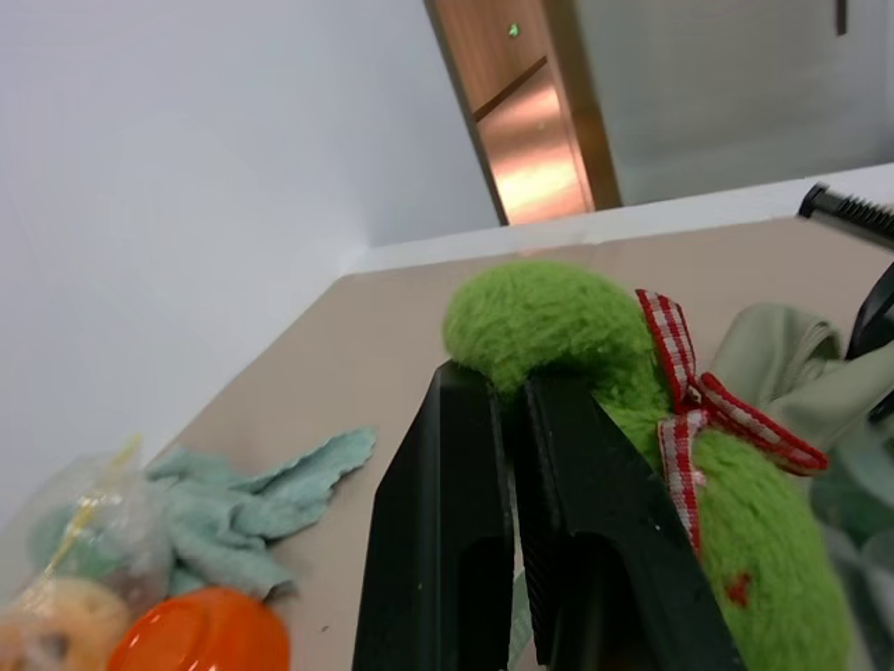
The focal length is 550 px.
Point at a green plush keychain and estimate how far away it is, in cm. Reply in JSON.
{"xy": [528, 315], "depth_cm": 8.4}
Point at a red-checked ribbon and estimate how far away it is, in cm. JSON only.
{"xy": [703, 401], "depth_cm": 9.1}
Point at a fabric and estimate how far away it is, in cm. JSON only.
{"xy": [225, 516], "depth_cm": 37.9}
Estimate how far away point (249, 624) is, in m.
0.310
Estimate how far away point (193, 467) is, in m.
0.451
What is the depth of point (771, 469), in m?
0.082
